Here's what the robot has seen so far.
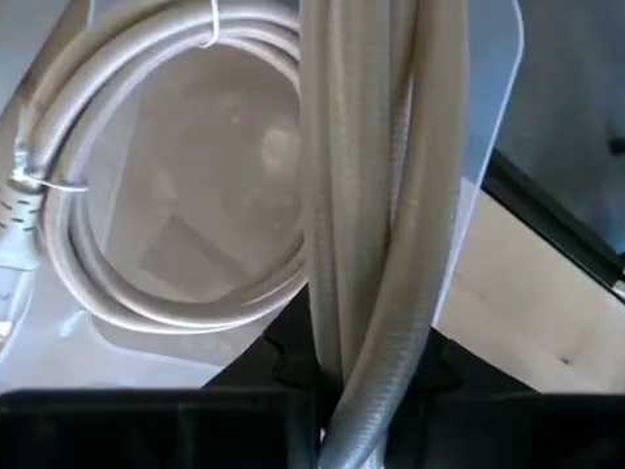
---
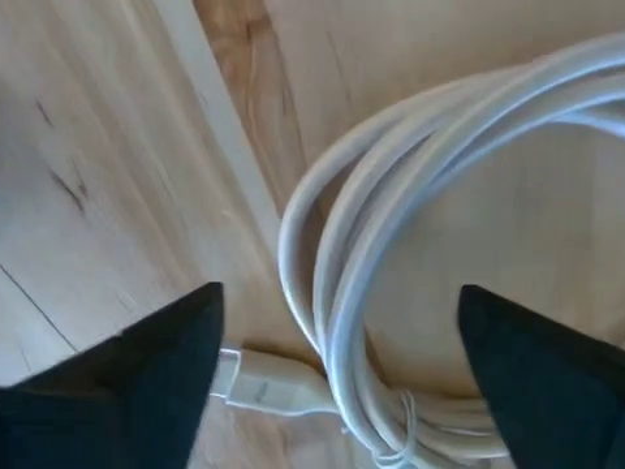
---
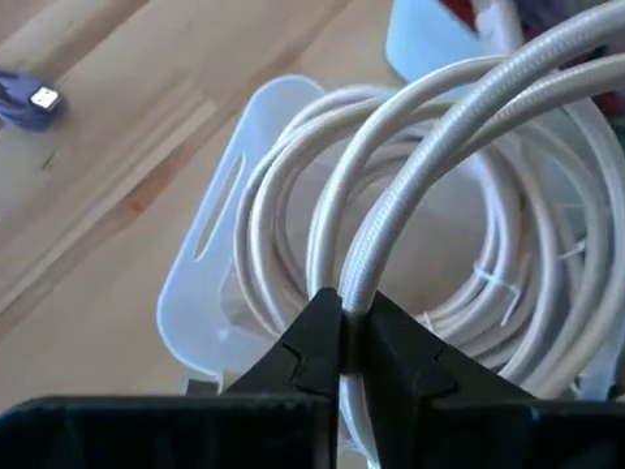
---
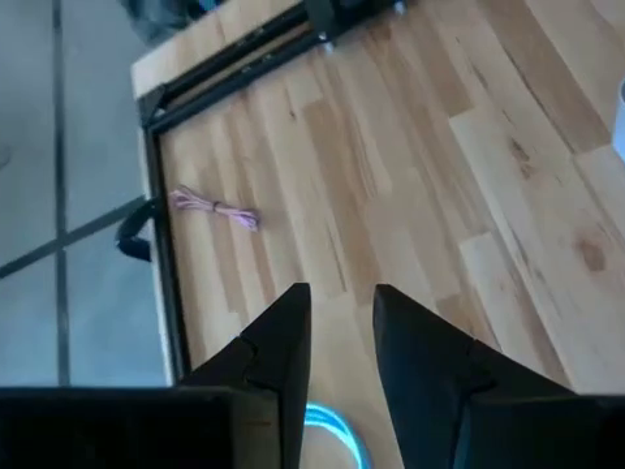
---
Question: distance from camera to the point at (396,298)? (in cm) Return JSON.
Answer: {"value_cm": 9.5}

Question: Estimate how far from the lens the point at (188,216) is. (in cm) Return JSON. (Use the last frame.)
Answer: {"value_cm": 62.7}

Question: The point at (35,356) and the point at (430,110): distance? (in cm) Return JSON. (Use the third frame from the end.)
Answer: {"value_cm": 14.5}

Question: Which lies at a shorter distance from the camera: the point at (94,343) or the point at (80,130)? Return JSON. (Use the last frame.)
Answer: {"value": "point at (94,343)"}

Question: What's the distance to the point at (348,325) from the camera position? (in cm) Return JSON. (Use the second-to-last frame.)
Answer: {"value_cm": 9.1}

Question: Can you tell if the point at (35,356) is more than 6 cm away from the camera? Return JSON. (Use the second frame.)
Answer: {"value": true}

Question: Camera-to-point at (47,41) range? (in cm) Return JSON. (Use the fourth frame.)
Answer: {"value_cm": 278.1}

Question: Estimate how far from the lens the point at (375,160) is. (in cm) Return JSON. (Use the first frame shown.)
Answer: {"value_cm": 6.1}

